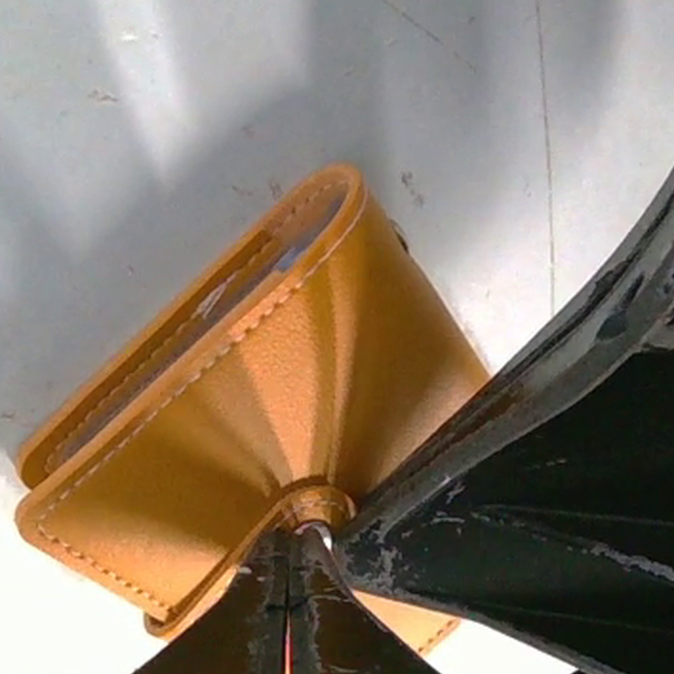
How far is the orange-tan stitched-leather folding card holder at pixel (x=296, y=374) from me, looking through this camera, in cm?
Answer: 13.5 centimeters
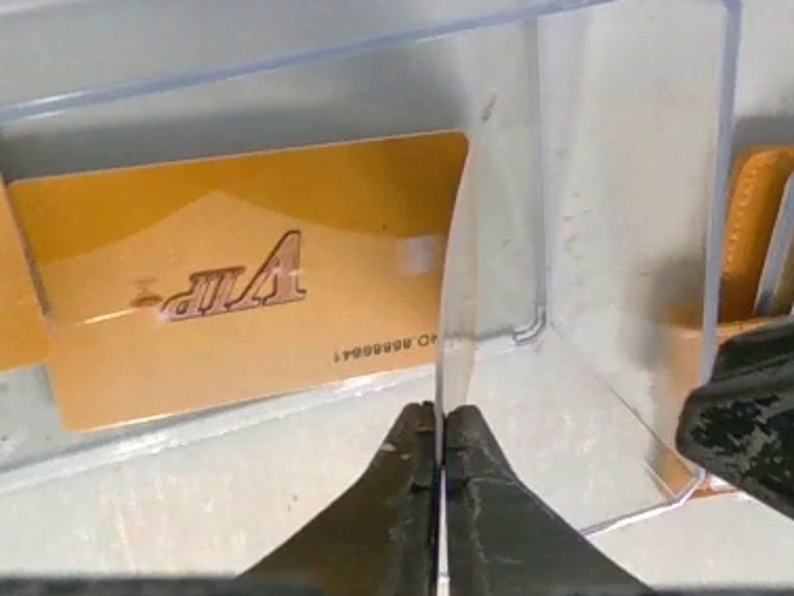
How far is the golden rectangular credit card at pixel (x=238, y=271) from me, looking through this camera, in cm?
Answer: 17.6 centimeters
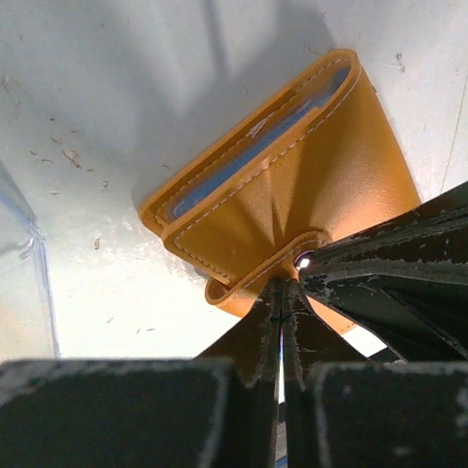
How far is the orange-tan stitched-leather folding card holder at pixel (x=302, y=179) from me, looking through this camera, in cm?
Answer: 12.2 centimeters
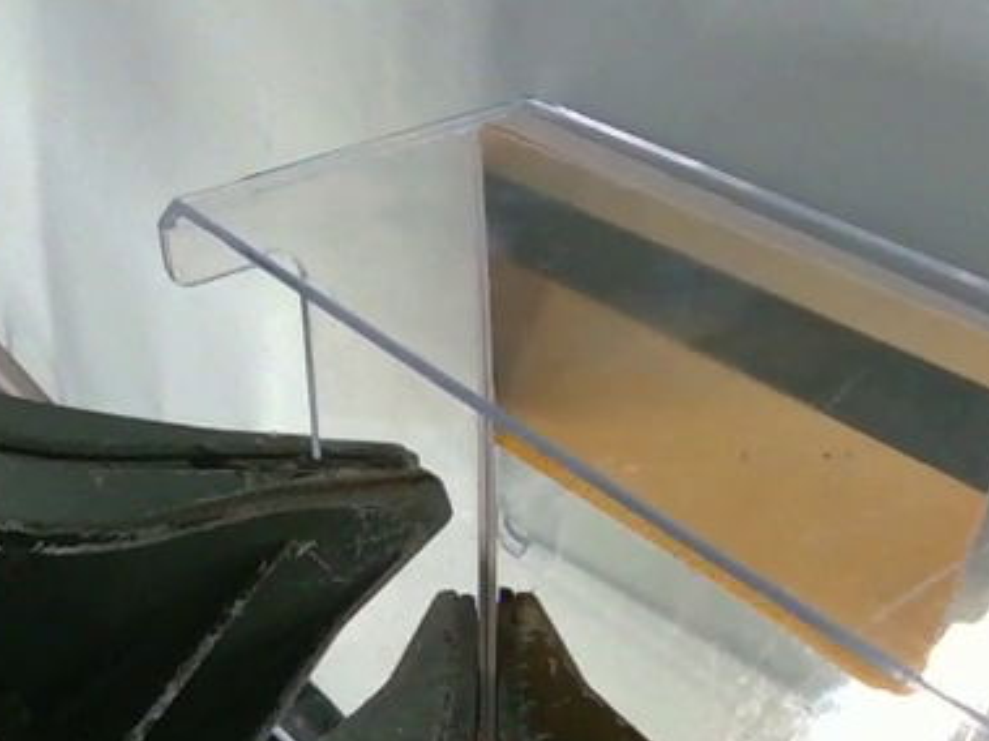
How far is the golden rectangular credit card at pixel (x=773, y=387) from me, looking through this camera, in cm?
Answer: 15.5 centimeters
